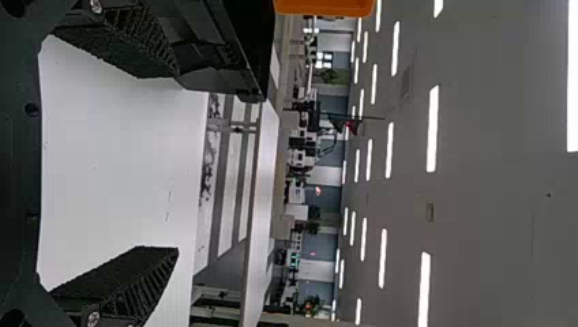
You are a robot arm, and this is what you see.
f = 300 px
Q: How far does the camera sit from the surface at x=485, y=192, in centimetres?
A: approximately 292.7cm
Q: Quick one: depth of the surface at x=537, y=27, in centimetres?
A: approximately 246.4cm
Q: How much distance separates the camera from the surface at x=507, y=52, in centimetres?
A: approximately 282.8cm
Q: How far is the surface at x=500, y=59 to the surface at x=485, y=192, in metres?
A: approximately 1.340m
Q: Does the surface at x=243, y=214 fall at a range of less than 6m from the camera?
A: yes
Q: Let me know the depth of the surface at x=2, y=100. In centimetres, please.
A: approximately 11.2cm
